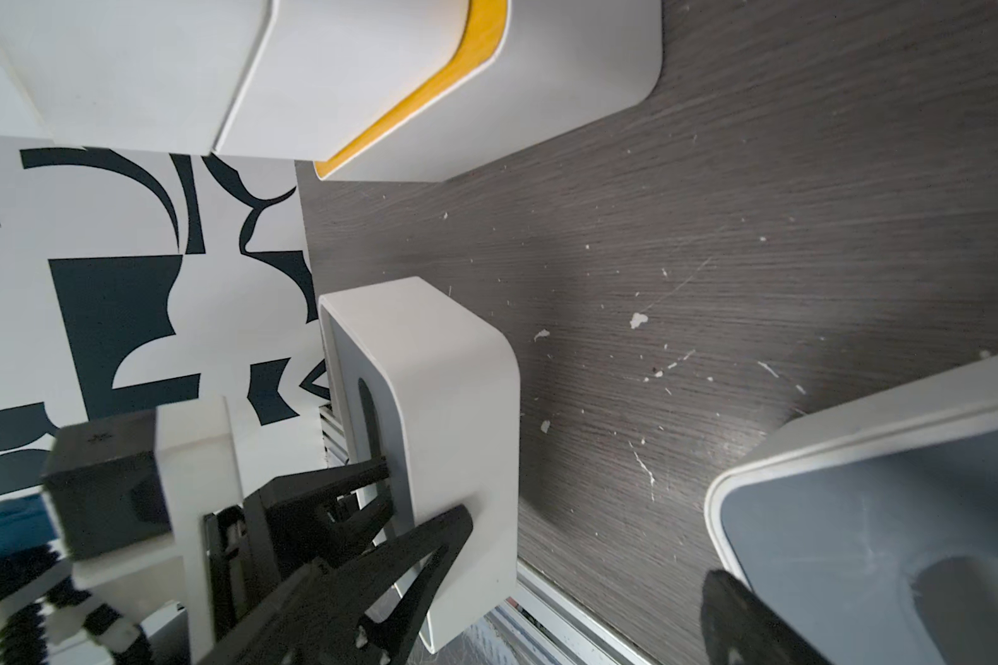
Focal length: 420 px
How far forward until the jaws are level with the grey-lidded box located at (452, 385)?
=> ~92 mm
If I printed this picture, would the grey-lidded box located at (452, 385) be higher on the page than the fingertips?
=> yes
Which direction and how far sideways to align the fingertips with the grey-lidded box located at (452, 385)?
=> left: 29 mm
